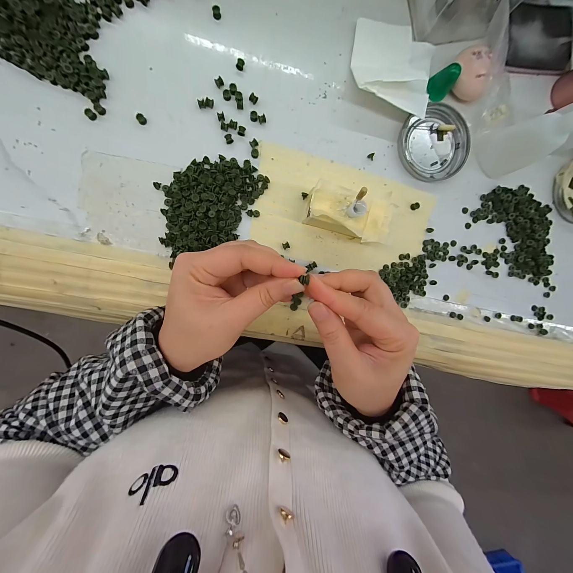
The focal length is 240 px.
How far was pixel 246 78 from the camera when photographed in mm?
239

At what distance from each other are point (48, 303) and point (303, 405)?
266mm

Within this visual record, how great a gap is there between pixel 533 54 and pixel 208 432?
0.504 m

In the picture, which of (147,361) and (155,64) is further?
(155,64)

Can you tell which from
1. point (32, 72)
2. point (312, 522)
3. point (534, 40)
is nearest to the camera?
point (312, 522)

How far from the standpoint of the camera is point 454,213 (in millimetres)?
278

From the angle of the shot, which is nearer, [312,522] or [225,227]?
[312,522]

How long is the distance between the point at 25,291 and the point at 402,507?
37.8cm

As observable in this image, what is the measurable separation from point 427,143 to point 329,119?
0.112m

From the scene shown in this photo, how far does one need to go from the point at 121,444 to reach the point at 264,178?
0.829 feet

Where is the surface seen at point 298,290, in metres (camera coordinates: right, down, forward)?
(0.008, 0.002, 0.166)

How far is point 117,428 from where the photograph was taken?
0.185 m

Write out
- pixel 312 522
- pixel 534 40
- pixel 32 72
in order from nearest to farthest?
pixel 312 522 → pixel 32 72 → pixel 534 40

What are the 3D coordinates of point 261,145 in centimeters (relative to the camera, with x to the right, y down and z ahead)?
(-2.6, -14.3, 24.6)

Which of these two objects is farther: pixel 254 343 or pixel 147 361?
pixel 254 343

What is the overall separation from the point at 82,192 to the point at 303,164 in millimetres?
216

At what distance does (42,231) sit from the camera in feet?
0.740

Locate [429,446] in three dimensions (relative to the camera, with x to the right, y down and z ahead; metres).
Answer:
(0.167, 0.187, 0.284)

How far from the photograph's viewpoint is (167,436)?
0.583ft

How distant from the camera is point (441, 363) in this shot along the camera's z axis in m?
0.293

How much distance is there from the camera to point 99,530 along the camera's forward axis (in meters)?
0.130

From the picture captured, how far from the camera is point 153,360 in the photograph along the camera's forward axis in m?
0.166

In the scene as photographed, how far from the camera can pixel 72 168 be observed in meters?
0.226
